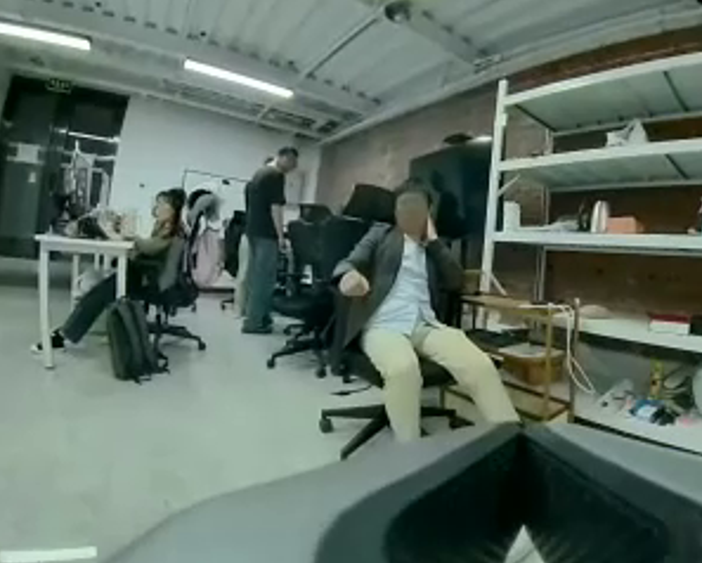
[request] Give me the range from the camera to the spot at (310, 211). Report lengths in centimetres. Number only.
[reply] 308
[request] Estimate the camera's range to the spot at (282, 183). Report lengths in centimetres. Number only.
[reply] 344
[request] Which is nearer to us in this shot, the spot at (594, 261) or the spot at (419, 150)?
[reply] spot at (594, 261)
